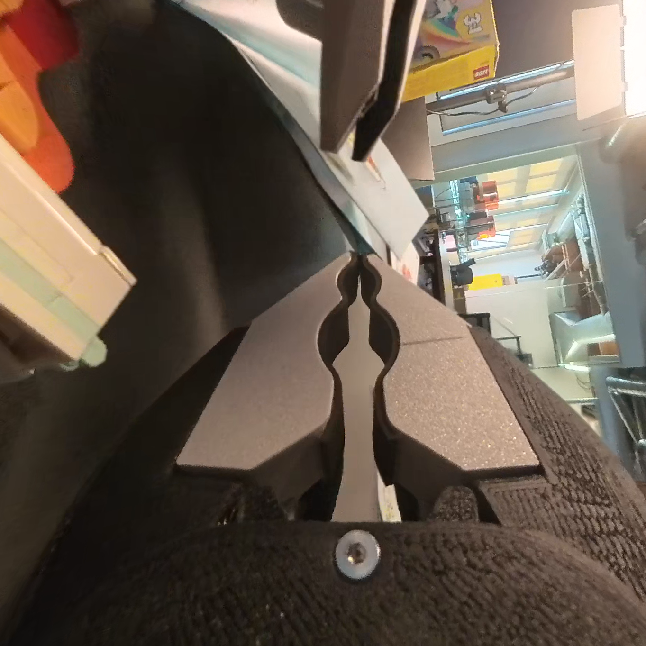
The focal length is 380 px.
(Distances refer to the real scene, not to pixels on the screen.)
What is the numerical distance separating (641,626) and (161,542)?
0.062 m

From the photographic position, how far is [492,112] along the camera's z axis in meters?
4.474

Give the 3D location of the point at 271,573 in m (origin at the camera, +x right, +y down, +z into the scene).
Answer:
(-0.006, 0.031, 0.053)

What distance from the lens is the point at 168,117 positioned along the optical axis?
130 mm

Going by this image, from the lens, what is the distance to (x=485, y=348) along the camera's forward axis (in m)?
0.086

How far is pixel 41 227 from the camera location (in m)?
0.060

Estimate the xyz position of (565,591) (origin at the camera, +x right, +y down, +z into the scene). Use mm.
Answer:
(30, 32, 47)

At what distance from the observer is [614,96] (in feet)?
1.919

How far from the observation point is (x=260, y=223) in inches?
7.06

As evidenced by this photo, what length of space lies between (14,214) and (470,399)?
3.17 inches

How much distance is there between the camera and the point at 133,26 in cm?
11.9

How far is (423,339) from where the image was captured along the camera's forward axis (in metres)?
0.091

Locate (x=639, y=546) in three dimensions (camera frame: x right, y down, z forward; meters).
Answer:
(0.046, 0.031, 0.053)

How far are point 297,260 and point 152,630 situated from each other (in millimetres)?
176

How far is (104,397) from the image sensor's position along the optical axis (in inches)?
4.07
